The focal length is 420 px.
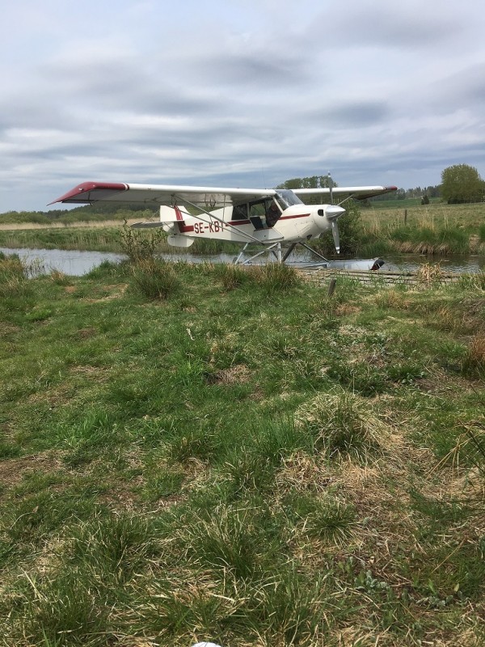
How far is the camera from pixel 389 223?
20797 millimetres

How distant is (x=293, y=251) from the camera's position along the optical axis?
65.8ft

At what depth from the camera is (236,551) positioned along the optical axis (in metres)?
1.85

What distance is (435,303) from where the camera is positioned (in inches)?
251

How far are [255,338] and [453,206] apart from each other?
4368cm

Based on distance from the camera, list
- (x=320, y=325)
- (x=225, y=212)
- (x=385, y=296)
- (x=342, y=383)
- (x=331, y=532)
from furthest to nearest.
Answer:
(x=225, y=212), (x=385, y=296), (x=320, y=325), (x=342, y=383), (x=331, y=532)

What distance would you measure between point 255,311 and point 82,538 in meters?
4.90

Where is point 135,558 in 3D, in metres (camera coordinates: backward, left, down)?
(-1.97, 0.50, 1.11)

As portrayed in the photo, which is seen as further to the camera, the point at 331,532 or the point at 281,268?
the point at 281,268

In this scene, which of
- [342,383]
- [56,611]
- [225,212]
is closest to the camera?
[56,611]

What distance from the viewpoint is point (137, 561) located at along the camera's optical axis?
6.42 feet

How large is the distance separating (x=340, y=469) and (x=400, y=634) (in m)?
1.04

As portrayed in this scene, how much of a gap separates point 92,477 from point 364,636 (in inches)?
78.4

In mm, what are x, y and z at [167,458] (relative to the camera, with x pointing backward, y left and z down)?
(-2939, 525, 944)

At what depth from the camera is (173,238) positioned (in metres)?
17.6

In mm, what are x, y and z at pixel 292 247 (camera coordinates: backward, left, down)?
(-13680, -1623, -2494)

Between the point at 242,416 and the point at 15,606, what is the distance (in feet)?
6.66

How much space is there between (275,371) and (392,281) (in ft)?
17.9

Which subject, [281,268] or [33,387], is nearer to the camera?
[33,387]

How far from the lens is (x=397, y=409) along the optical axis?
3336 mm

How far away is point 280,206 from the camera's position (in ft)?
43.0

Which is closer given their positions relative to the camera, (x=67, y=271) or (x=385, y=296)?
(x=385, y=296)

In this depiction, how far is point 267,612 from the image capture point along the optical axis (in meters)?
1.58
